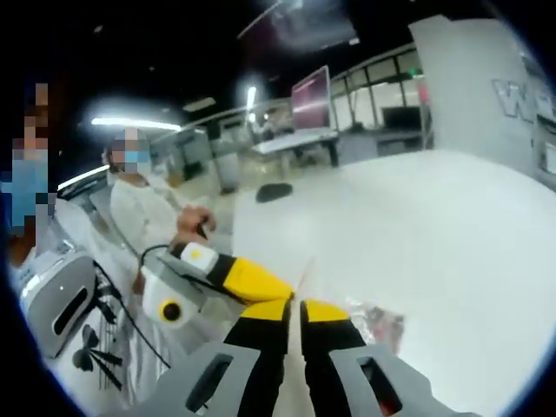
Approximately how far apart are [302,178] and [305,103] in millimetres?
356

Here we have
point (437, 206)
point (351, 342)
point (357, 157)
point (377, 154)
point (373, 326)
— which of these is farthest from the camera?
point (357, 157)

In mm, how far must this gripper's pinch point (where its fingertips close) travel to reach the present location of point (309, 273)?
103

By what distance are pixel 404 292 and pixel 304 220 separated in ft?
0.75

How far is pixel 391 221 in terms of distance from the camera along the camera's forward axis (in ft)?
0.93

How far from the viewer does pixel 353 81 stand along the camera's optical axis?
3559 mm

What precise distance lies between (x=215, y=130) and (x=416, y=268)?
14.441 feet

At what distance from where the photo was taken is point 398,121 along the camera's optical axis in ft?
8.11

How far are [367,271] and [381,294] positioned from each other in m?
0.04

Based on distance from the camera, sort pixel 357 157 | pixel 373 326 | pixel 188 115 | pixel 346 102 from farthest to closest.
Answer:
pixel 346 102 → pixel 188 115 → pixel 357 157 → pixel 373 326

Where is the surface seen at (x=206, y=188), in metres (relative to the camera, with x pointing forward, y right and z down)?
(3.631, -1.767, -0.574)

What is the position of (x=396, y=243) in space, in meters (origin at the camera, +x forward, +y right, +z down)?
(0.234, 0.157, 0.042)

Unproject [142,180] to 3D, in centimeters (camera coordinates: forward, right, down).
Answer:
(61.0, -64.2, -15.3)

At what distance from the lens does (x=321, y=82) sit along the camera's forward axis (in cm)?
51.6

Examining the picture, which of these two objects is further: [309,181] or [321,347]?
[309,181]

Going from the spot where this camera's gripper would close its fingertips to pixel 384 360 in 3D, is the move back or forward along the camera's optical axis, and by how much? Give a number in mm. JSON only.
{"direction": "back", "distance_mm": 82}

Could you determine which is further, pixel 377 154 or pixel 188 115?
pixel 188 115

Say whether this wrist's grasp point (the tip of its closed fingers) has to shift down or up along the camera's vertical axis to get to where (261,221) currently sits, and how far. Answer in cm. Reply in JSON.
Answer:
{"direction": "up", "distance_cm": 4.1}

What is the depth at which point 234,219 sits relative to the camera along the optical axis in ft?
1.40

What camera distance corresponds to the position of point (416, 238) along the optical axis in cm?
23.0

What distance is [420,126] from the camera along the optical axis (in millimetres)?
2014

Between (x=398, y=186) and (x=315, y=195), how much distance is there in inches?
8.62

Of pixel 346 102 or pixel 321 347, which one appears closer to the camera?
pixel 321 347

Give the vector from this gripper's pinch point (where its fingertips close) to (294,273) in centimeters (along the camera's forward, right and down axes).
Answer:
(10.7, -0.4, 2.1)

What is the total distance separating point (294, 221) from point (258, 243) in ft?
0.28

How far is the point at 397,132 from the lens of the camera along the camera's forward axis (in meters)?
1.99

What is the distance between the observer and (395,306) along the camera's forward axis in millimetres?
151
